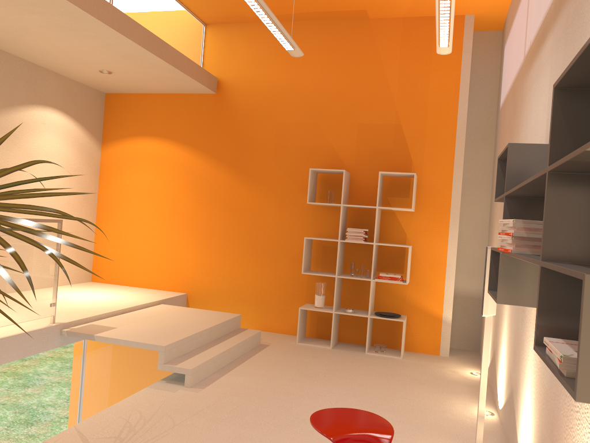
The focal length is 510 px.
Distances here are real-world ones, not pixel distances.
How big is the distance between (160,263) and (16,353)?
284 cm

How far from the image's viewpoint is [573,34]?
2448 mm

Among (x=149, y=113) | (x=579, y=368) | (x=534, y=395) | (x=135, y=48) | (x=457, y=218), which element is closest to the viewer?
(x=579, y=368)

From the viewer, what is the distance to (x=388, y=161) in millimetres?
5959

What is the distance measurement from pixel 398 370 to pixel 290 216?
2.24 metres

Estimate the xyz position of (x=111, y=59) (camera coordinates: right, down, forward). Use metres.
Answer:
(-1.94, -1.72, 5.40)

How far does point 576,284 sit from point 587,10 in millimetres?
1382

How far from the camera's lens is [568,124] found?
4.90 ft

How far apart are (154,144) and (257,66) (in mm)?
1731

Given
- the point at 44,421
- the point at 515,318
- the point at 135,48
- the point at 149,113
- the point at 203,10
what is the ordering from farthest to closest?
1. the point at 149,113
2. the point at 203,10
3. the point at 135,48
4. the point at 44,421
5. the point at 515,318

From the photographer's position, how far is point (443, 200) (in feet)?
19.0

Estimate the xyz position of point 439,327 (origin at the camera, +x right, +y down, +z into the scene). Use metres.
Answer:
(1.63, 1.20, 5.76)

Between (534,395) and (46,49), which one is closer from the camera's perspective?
(534,395)

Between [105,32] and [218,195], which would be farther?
[218,195]

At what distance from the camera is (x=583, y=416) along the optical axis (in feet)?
6.04

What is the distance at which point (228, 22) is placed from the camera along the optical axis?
652 centimetres

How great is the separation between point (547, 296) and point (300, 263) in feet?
15.7

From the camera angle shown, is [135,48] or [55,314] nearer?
[55,314]

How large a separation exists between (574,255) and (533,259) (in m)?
0.15

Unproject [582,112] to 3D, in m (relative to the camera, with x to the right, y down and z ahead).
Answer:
(0.83, -0.32, 1.49)

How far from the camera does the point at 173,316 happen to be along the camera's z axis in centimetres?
535

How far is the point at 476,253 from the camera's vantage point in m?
6.15

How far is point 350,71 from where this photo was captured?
20.0 ft
